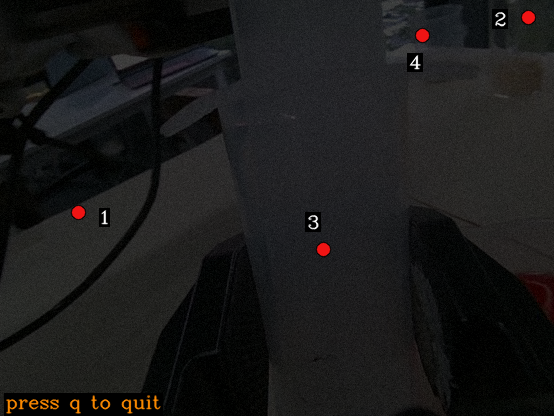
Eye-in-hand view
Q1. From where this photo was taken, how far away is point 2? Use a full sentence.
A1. From the lens, point 2 is about 0.458 m away.

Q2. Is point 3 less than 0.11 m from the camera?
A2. yes

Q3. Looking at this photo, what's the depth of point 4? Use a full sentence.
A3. Point 4 has a depth from the camera of 0.555 m.

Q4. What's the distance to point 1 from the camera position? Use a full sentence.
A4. Point 1 lies at roughly 0.537 m from the camera.

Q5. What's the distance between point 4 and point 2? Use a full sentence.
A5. The distance separating point 4 and point 2 is roughly 0.130 m.

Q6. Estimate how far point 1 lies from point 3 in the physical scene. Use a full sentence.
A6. Going straight from point 3 to point 1 covers 0.526 m.

